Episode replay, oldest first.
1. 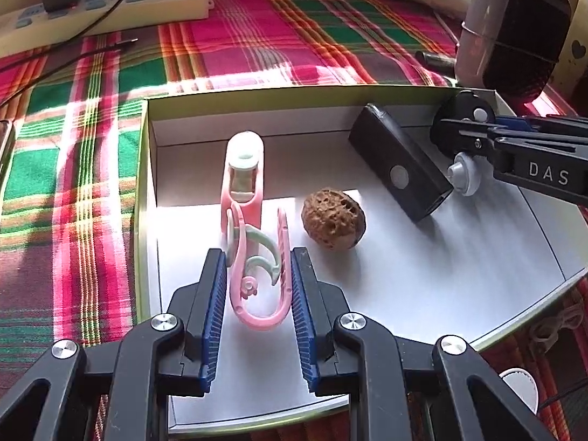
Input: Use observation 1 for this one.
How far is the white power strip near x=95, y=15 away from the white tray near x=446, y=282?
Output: 13.6 in
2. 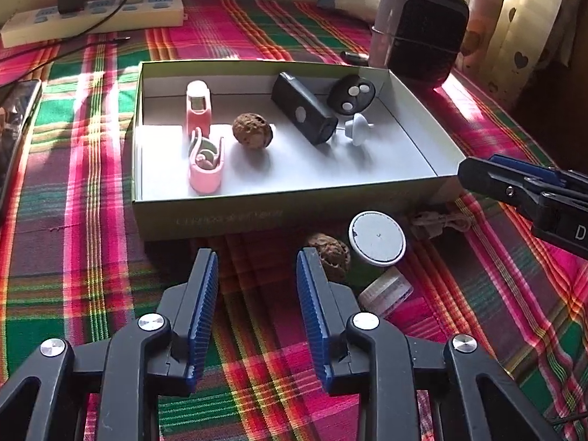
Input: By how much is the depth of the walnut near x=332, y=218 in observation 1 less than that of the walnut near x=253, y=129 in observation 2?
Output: 3.6 in
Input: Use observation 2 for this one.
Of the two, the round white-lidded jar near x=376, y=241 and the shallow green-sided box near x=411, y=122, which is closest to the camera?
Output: The round white-lidded jar
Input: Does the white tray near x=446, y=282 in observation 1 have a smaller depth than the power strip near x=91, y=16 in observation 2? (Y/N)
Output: Y
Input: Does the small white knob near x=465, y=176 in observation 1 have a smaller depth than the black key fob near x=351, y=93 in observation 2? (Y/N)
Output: Y
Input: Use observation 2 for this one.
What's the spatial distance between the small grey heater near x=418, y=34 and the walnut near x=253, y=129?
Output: 9.4 in
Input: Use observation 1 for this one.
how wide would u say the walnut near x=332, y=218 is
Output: 1.2 in
